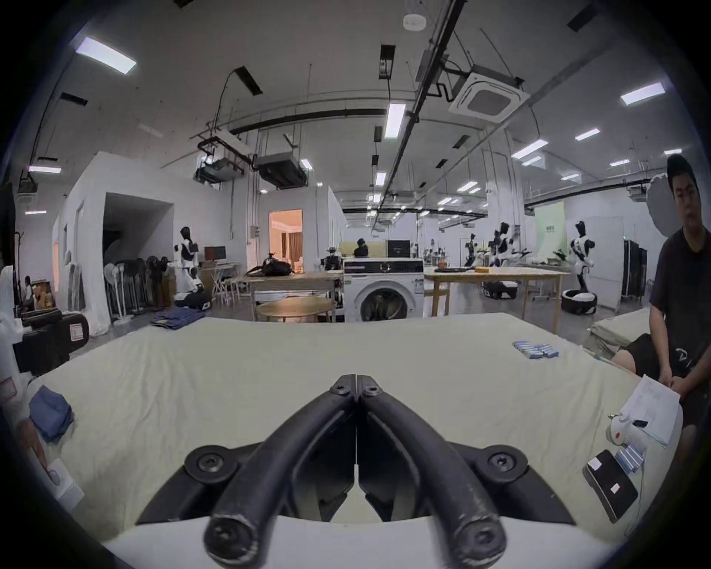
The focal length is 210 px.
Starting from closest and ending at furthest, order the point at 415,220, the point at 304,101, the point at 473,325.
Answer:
the point at 473,325 < the point at 304,101 < the point at 415,220

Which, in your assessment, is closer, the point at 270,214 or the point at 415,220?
the point at 270,214

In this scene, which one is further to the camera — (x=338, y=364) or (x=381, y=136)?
(x=381, y=136)

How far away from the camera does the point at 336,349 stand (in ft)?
2.288

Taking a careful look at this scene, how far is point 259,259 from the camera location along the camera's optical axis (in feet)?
20.981

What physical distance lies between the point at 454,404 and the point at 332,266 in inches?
103.93

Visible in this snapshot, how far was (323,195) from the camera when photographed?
6165 millimetres

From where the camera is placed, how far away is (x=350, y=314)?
60.38 inches

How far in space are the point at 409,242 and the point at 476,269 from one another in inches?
256.42

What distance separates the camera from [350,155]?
300.92 inches

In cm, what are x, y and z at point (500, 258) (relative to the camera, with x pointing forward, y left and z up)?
(365.9, -299.0, 54.9)

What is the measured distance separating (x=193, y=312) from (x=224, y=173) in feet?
18.464

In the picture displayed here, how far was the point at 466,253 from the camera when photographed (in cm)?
684.6

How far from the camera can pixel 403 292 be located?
4.909 feet

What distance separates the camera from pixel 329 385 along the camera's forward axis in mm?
478

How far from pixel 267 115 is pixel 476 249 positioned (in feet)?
24.910

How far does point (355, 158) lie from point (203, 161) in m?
5.866

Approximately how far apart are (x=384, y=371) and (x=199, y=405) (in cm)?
48.0

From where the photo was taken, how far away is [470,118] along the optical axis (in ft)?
14.887

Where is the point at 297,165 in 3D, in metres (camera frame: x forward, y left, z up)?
(5.200, 1.622, 3.354)

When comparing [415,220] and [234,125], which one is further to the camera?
[415,220]

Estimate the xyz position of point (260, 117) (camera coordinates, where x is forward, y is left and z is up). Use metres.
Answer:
(4.271, 2.653, 4.670)

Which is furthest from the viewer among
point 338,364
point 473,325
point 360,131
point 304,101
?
point 360,131
